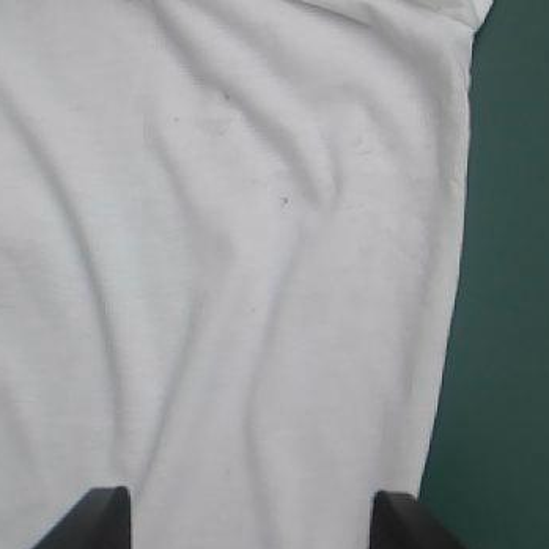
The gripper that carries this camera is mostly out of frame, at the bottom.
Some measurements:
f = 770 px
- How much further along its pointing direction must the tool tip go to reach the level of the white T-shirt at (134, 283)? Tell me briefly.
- Close to 239 millimetres.
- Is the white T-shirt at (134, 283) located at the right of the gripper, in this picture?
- nope
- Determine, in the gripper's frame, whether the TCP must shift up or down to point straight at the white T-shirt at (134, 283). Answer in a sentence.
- Move down.
